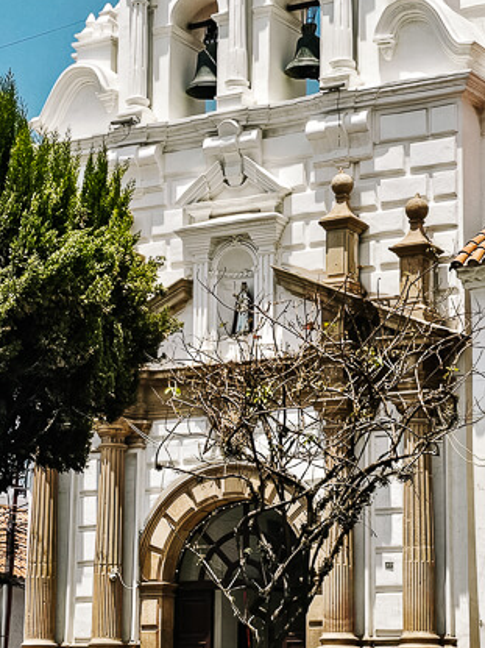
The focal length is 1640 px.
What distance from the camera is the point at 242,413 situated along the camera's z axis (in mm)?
12958

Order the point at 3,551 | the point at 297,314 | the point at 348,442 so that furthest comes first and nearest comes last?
the point at 3,551, the point at 297,314, the point at 348,442

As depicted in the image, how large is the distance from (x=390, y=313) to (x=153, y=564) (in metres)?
8.00

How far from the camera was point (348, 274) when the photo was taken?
25.8 meters

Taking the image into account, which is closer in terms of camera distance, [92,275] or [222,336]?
[92,275]

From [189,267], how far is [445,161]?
488 centimetres

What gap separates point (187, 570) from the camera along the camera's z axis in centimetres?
2800

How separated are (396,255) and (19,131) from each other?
37.5 ft

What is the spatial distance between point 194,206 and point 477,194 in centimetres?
503

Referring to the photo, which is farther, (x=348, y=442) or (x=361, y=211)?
(x=361, y=211)

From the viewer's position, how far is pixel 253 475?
85.7 ft

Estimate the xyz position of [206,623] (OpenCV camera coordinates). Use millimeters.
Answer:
(-598, 4995, 27581)

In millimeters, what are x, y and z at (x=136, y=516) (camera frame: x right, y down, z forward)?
(-1797, 3248, 27961)

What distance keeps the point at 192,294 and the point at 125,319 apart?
1208 cm

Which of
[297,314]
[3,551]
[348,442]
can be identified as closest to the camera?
[348,442]

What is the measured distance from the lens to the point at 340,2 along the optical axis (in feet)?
90.7

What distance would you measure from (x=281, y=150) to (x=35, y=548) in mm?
8082

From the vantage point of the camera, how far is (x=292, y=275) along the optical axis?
26.3m

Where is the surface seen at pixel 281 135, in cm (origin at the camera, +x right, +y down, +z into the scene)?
(67, -322, 2792)

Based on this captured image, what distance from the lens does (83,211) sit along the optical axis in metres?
15.2

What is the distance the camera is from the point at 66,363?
1483cm

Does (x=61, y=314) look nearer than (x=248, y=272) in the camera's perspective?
Yes

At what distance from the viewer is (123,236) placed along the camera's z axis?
15556 millimetres
